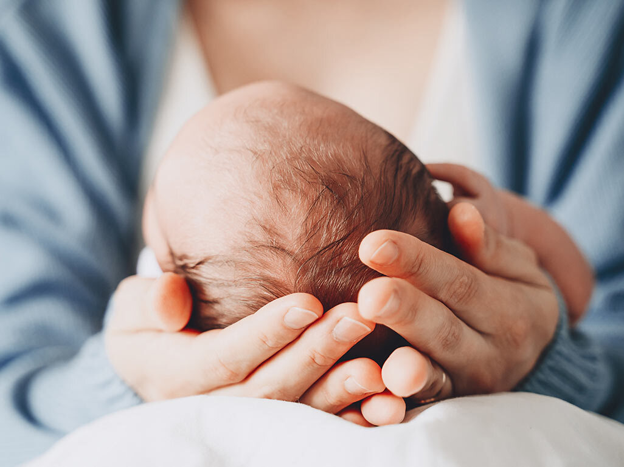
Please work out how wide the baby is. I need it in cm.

17.0

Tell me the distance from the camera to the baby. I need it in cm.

30.8

